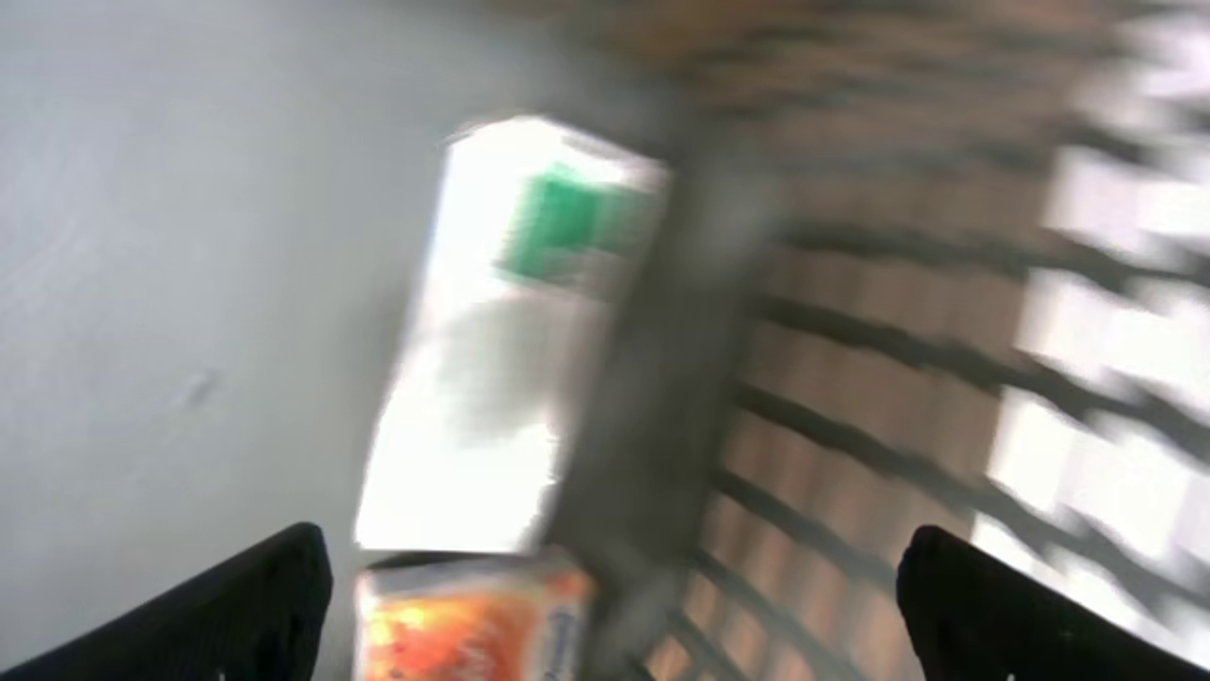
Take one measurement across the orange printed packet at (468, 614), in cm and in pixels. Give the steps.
Physical size ≈ 7.5 cm
Edge pixels: (356, 614), (587, 614)
Apparent size = 587 − 356 = 231 px
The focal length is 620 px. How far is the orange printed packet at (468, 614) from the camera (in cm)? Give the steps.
Depth = focal length × physical size / apparent size = 620 × 7.5 / 231 = 20.1 cm
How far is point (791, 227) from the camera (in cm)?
22.5
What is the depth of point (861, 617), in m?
0.192
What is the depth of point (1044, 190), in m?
0.155
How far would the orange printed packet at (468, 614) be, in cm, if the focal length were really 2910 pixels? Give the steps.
Depth = focal length × physical size / apparent size = 2910 × 7.5 / 231 = 94.5 cm
